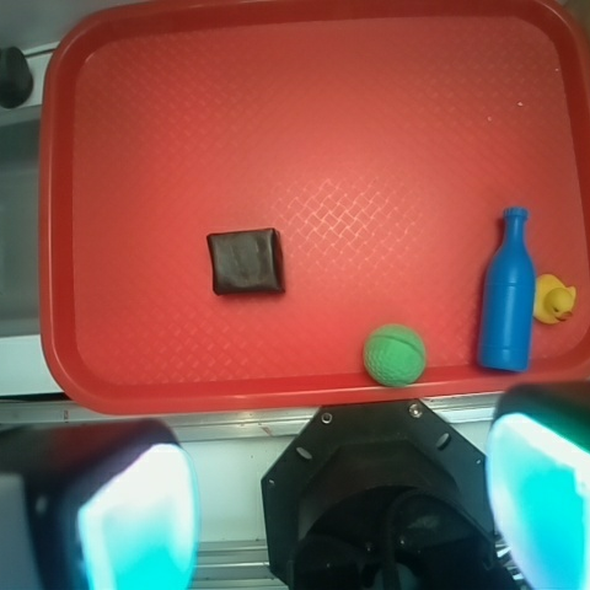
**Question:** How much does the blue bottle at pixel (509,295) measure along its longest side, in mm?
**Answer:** The maximum extent of the blue bottle at pixel (509,295) is roughly 111 millimetres.

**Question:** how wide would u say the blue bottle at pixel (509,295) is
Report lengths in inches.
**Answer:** To fit around the blue bottle at pixel (509,295), the fingers should spread 1.2 inches.

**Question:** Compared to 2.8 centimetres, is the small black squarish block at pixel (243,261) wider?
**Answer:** yep

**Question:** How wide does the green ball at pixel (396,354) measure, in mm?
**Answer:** The green ball at pixel (396,354) measures 40 millimetres across.

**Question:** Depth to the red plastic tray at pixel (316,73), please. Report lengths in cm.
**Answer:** The red plastic tray at pixel (316,73) lies at roughly 30.0 centimetres from the camera.

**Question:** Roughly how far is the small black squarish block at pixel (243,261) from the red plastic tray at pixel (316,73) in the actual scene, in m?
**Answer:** Between the small black squarish block at pixel (243,261) and the red plastic tray at pixel (316,73), the distance is 0.155 metres.

